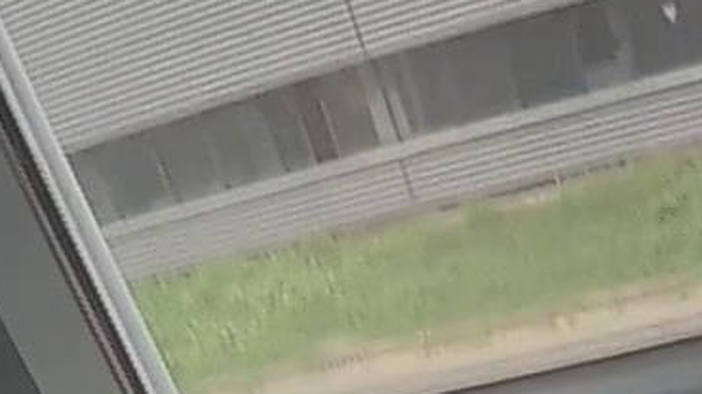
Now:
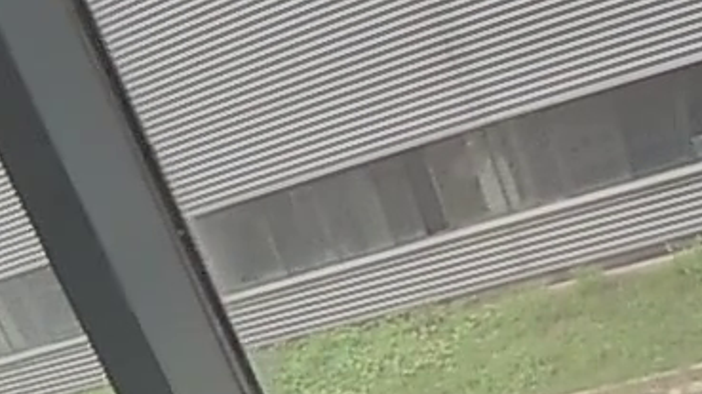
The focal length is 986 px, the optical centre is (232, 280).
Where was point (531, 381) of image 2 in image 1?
[408, 325]
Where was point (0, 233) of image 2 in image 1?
out of view
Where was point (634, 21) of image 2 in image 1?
out of view
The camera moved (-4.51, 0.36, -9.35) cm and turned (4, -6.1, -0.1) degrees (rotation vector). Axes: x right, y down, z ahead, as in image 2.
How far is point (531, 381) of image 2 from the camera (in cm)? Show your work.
In image 1: (408, 325)
Lens distortion: too large to triangulate
Depth by eye ≈ 107.6 cm
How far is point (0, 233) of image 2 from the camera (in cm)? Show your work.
In image 1: out of view, so can't triangulate
Depth by eye ≈ 114.1 cm
